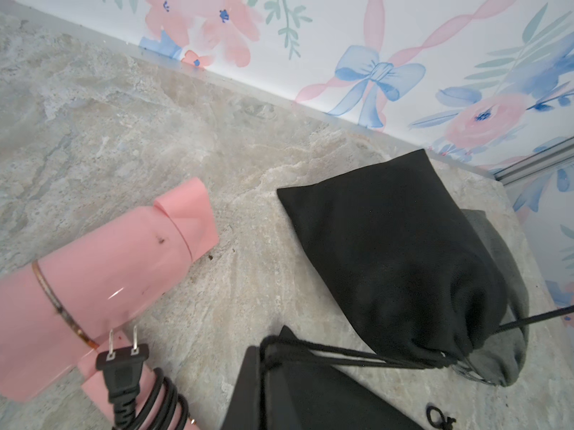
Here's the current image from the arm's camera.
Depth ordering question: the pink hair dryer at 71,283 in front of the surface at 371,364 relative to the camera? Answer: Yep
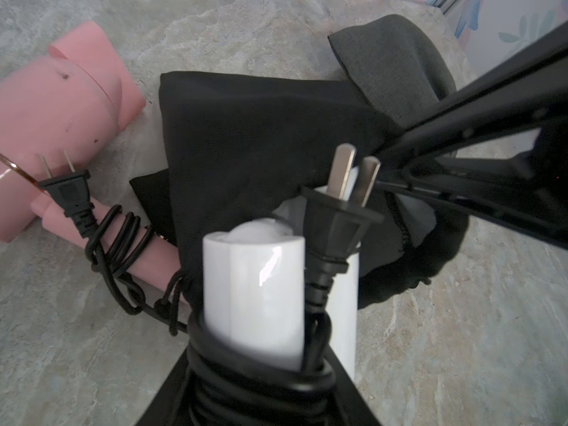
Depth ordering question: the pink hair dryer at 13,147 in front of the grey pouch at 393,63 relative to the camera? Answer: Yep
